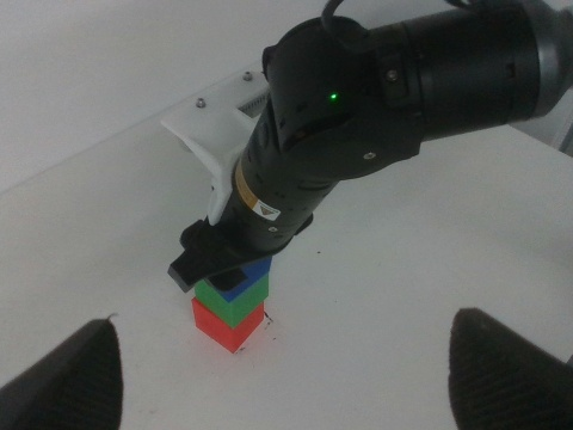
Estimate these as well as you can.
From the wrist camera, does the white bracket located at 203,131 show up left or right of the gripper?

Left

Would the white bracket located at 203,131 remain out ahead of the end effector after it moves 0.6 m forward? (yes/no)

No

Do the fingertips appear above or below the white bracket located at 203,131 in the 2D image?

Below

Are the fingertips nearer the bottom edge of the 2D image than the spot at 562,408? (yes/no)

No

